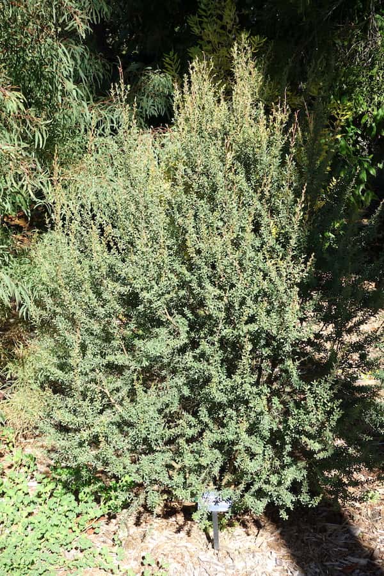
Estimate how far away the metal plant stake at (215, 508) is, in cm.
245.5
